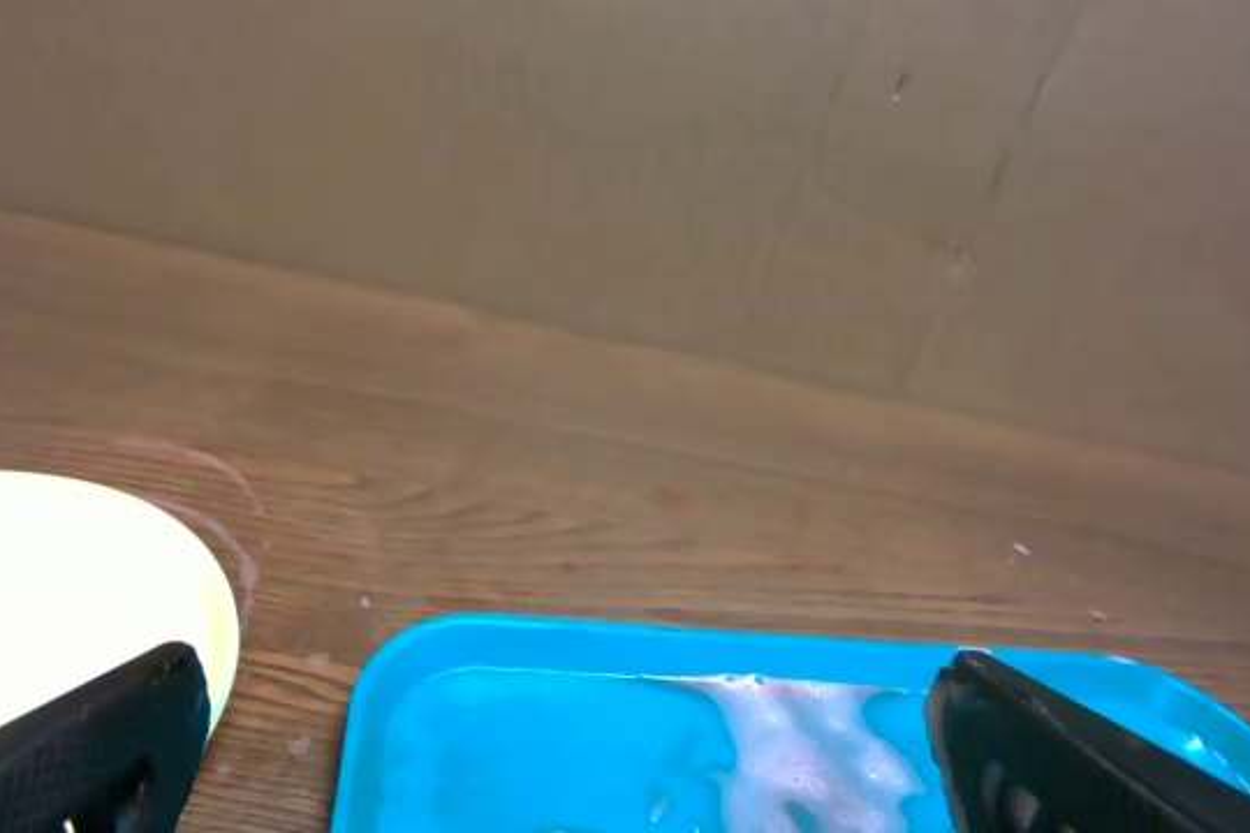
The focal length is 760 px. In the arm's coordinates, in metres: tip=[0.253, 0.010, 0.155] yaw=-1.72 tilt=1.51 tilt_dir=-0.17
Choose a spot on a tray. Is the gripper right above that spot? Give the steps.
Tray: pixel (521, 672)
Spot straight below the gripper: below the picture
Offset right in the picture ≈ 0.017 m
Offset up in the picture ≈ 0.146 m
Picture right, in the arm's axes = (cos(yaw), sin(yaw)) = (cos(-1.72), sin(-1.72)) = (-0.149, -0.989)
Picture up, in the arm's axes = (-sin(yaw), cos(yaw)) = (0.989, -0.149)
Move = offset right × picture right + offset up × picture up = 0.017 × (-0.149, -0.989) + 0.146 × (0.989, -0.149) = (0.142, -0.039) m
Goal = tip + move = (0.253, 0.010) + (0.142, -0.039) = (0.395, -0.029) m
Length of the move = √(0.142² + (-0.039)²) = 0.147 m
Lined up (within 0.02 m)? 0.147 ≥ 0.02, so no
